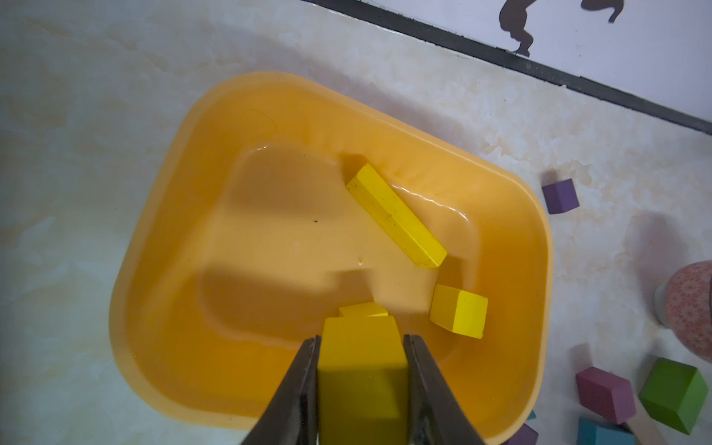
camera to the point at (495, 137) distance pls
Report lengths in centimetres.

26.6cm.

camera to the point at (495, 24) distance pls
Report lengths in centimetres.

28.3cm.

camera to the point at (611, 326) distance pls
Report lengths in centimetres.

28.6cm.

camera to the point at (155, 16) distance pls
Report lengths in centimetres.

17.8cm.

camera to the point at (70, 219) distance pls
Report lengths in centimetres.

15.1cm.

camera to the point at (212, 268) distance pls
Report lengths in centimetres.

16.6cm.

